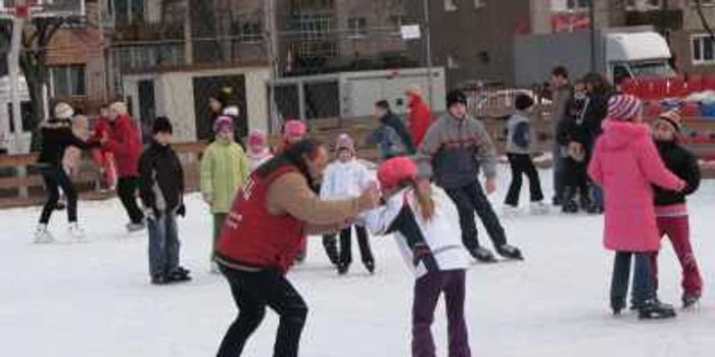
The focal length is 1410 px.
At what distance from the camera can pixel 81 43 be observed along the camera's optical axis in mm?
48031

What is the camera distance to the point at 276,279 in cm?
655

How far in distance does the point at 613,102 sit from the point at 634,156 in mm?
380

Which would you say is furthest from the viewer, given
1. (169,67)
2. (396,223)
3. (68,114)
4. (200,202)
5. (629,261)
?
(169,67)

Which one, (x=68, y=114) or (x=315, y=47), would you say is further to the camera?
(x=315, y=47)

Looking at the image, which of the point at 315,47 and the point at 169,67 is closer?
the point at 169,67

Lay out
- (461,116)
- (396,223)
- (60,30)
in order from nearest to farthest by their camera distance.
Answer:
(396,223), (461,116), (60,30)

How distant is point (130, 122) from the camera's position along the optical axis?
53.5ft

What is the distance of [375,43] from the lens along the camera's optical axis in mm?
58438

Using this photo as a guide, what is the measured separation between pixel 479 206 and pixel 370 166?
175cm

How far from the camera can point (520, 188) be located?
53.2 feet

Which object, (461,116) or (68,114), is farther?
(68,114)

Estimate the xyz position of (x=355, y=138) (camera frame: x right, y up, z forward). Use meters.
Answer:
(-0.03, 0.70, 24.44)

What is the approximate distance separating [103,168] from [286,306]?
14972mm

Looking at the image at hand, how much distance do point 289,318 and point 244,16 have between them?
4476cm

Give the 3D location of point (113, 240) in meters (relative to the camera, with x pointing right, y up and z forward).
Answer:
(-2.74, -0.70, 15.93)

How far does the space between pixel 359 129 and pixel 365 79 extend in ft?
19.8

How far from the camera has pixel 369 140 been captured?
16.1 metres

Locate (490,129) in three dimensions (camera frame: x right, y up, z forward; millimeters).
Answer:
(2266, 842, 24047)

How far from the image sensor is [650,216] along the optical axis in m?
8.36

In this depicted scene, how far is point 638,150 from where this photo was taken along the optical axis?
8344 millimetres

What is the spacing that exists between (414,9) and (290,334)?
48917mm

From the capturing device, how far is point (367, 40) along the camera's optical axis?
5556cm
